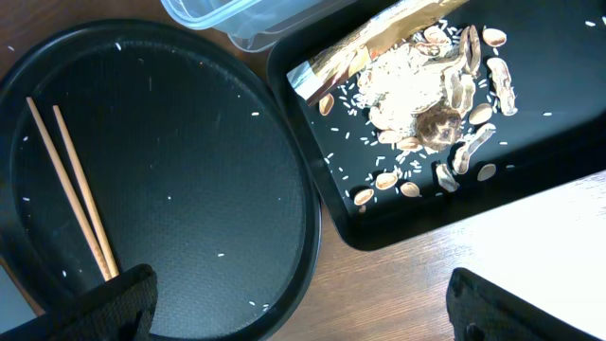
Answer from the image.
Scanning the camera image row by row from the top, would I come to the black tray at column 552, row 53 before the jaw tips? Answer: yes
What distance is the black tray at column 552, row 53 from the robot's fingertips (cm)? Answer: 27.9 centimeters
